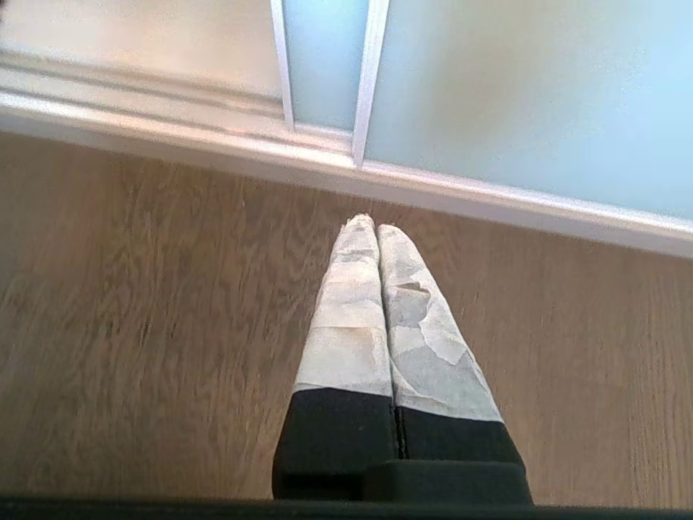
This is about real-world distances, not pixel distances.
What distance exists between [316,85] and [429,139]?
161 mm

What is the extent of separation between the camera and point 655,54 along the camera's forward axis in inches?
16.78

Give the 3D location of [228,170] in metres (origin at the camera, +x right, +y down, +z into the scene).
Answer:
(-0.194, -0.146, 0.750)

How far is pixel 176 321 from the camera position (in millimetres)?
677

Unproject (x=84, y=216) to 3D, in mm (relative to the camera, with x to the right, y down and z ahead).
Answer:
(-415, -69, 711)

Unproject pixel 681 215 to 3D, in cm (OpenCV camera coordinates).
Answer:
(48.1, -6.4, 67.5)

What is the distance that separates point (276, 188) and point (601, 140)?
46.1 centimetres

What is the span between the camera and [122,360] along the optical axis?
2.144 ft

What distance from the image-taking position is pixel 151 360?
0.657 m

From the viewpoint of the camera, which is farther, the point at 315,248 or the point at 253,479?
the point at 315,248

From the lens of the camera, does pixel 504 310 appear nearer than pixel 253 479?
No

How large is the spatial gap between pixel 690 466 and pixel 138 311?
840 mm

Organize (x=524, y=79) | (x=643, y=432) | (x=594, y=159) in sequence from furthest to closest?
1. (x=643, y=432)
2. (x=594, y=159)
3. (x=524, y=79)

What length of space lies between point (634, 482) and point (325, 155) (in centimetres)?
65.1

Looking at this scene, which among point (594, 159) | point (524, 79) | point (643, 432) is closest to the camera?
point (524, 79)

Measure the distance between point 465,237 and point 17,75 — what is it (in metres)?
0.749

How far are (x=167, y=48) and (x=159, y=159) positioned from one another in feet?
0.579

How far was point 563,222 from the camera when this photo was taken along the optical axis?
2.426 feet

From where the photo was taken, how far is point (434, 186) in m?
0.699

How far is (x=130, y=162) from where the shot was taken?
744 mm

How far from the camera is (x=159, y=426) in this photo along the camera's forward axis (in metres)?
0.632

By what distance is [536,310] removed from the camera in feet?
2.398

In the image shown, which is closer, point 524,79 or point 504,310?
point 524,79
